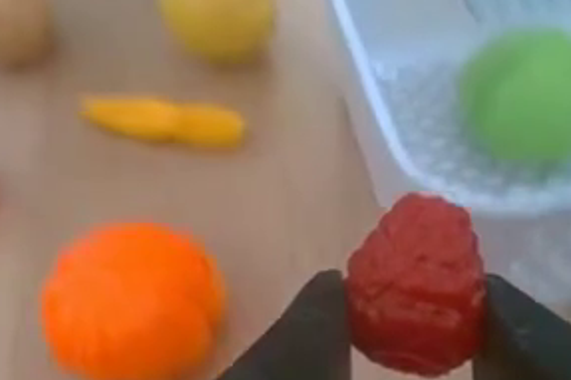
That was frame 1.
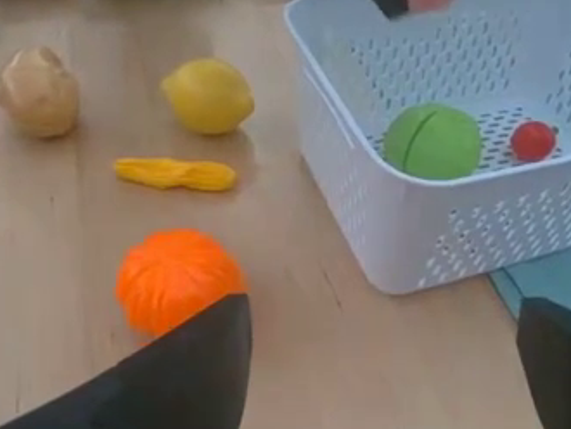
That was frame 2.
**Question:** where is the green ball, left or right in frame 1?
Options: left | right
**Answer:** right

